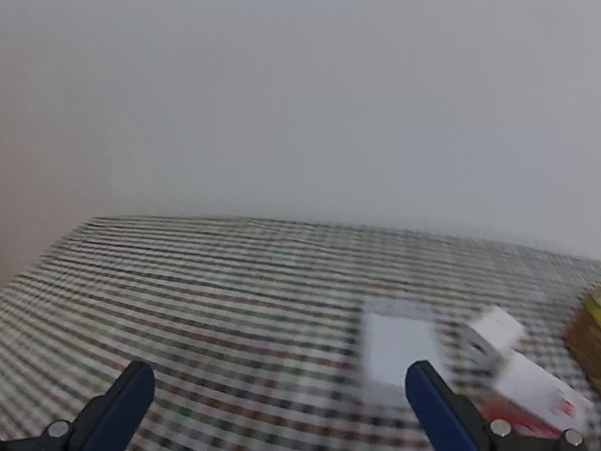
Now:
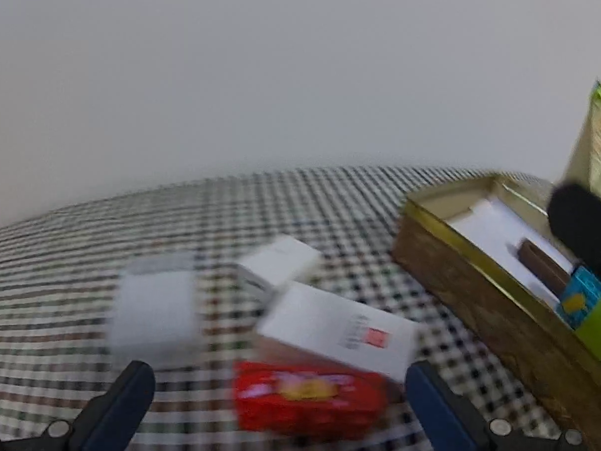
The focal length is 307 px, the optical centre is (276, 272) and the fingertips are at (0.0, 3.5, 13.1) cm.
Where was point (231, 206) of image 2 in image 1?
[437, 264]
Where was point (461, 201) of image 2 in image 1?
out of view
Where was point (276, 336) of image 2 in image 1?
[508, 396]
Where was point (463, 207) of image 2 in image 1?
out of view
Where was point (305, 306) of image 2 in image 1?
[525, 374]
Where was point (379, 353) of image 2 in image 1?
[568, 419]
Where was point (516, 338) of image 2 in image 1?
out of view
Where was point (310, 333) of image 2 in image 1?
[529, 397]
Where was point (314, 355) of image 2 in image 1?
[532, 415]
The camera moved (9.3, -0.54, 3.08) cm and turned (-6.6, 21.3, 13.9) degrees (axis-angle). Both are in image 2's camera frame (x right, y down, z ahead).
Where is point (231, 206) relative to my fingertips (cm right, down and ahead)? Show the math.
Same point in image 1: (437, 264)
Lens distortion: too large to triangulate
Estimated depth ≈ 31.5 cm
Right of the camera ≈ -4.8 cm
Down from the camera ≈ -6.9 cm
From the fingertips = (right, down, depth) - fingertips = (-4.8, -6.9, 31.5) - (0.0, 3.5, 13.1) = (-4.8, -10.4, 18.4) cm
Would the fingertips close on that exact spot? no
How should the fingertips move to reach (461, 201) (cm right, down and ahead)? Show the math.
Same point in image 1: out of view, so can't triangulate
Estimated depth ≈ 26.5 cm
Right of the camera ≈ 18.9 cm
Down from the camera ≈ -7.2 cm
From the fingertips = (right, down, depth) - fingertips = (18.9, -7.2, 26.5) - (0.0, 3.5, 13.1) = (18.9, -10.7, 13.4) cm
Would the fingertips close on that exact spot? no
